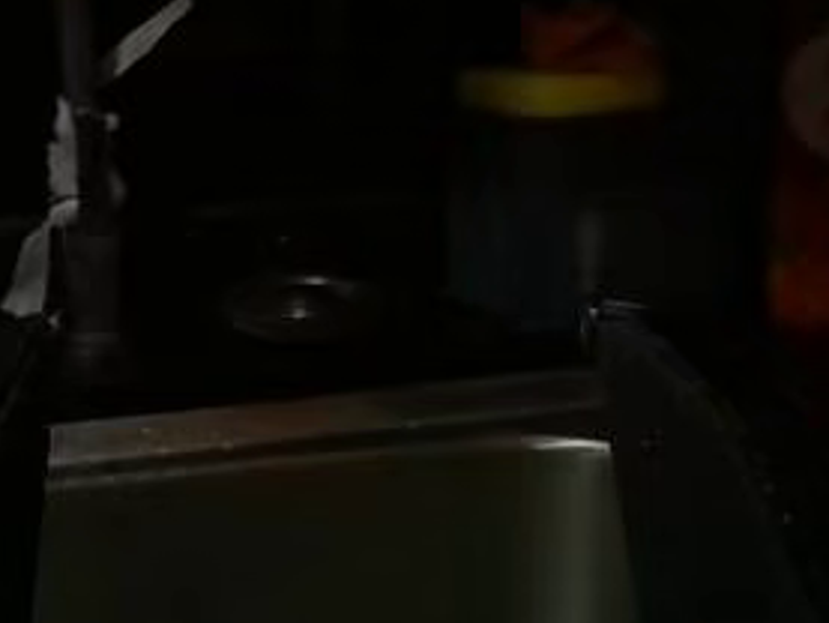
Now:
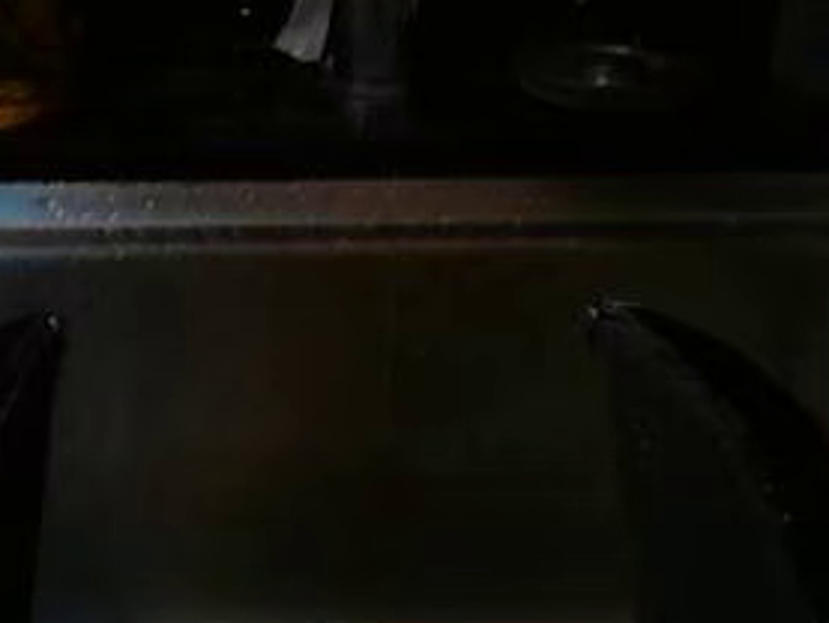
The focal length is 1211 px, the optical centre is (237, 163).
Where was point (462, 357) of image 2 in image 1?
[183, 576]
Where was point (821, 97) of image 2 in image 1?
[486, 310]
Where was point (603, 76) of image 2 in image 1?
[300, 308]
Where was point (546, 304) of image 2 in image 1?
[252, 519]
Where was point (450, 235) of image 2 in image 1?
[162, 466]
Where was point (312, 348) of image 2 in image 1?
[47, 583]
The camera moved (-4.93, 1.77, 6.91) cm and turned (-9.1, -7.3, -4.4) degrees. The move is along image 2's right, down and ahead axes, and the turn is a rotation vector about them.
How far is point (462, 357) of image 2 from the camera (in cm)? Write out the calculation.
Same point in image 1: (183, 576)
Lens distortion: small
Corrected for the turn = (183, 576) rotated by (9.1, 7.3, 4.4) degrees = (314, 372)
Shift in x = 314 - 462 = -148 px
Pixels from centre = 314 - 237 = 77 px
Depth = (focal length * move right - pixels from centre * move ahead) / shift = (1211 * (-4.93) - 77 * 6.91) / (-148) = (-5970.23 - 532.07) / (-148) = -6502.3 / (-148) = 43.9 cm
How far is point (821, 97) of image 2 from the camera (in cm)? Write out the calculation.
Same point in image 1: (486, 310)
Lens distortion: small
Corrected for the turn = (486, 310) rotated by (9.1, 7.3, 4.4) degrees = (644, 144)
Shift in x = 644 - 821 = -177 px
Pixels from centre = 644 - 237 = 407 px
Depth = (focal length * move right - pixels from centre * move ahead) / shift = (1211 * (-4.93) - 407 * 6.91) / (-177) = (-5970.23 - 2812.37) / (-177) = -8782.6 / (-177) = 49.6 cm
